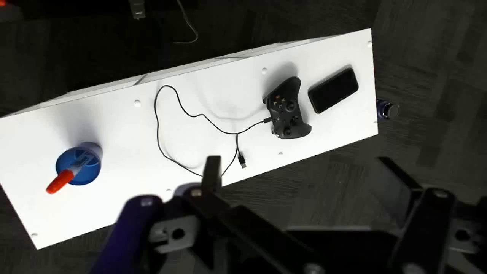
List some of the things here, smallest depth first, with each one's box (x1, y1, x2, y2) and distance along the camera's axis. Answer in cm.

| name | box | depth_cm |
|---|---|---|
| red marker | [46, 151, 95, 194] | 51.9 |
| blue cup | [56, 142, 102, 185] | 56.2 |
| black game controller | [263, 76, 312, 139] | 65.9 |
| black smartphone | [308, 67, 358, 114] | 73.2 |
| dark blue bottle | [376, 99, 399, 120] | 133.1 |

